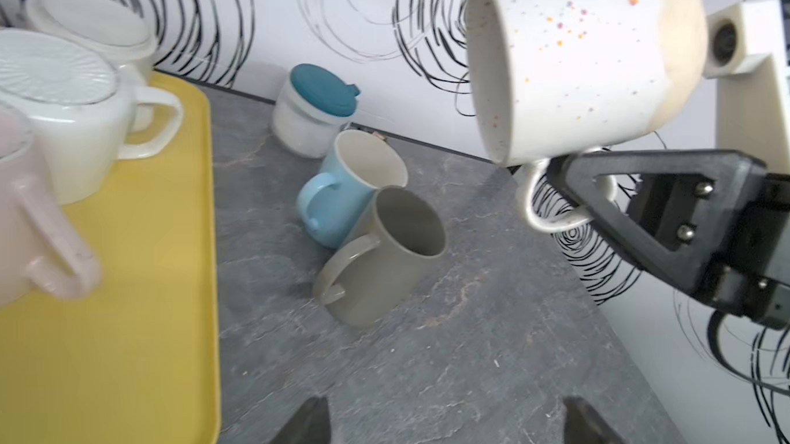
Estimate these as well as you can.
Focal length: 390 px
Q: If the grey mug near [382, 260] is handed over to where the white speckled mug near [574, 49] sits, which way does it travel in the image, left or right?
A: right
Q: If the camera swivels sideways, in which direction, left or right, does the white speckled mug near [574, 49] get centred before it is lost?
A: right
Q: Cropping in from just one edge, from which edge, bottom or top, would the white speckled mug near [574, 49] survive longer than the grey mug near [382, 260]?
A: bottom
